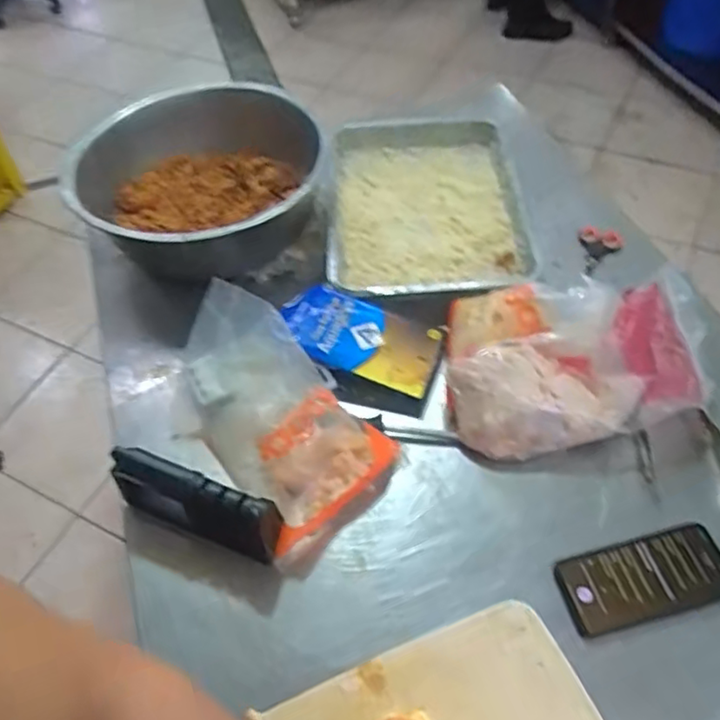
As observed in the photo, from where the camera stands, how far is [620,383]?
0.711m

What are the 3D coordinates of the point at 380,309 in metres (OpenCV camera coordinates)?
(0.027, -0.068, 0.837)

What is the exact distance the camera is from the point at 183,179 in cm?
101.7

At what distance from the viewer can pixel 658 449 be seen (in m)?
0.710

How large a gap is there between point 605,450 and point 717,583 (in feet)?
0.573

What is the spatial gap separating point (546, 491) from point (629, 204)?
1814mm

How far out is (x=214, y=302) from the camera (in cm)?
73.7

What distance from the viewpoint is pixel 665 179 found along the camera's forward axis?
224.8 centimetres

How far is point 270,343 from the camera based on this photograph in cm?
70.0

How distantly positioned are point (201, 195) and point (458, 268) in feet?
1.440

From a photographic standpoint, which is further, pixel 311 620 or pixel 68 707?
pixel 311 620

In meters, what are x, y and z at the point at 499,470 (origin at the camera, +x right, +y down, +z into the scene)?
(0.161, 0.128, 0.728)

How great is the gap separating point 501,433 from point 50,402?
1468mm

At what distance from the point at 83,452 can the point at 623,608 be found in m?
1.428

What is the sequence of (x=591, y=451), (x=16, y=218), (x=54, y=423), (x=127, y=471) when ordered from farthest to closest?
(x=16, y=218) → (x=54, y=423) → (x=591, y=451) → (x=127, y=471)

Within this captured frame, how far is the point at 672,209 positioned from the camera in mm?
2177

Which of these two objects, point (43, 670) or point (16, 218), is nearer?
point (43, 670)

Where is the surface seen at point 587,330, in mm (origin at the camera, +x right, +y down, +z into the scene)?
(259, -34, 716)

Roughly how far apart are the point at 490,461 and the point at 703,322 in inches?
11.38

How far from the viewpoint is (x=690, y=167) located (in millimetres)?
2254

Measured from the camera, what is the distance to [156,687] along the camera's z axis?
1.149 ft

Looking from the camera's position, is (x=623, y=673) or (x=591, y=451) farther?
(x=591, y=451)

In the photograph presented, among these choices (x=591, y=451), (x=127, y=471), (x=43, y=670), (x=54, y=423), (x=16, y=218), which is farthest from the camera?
(x=16, y=218)
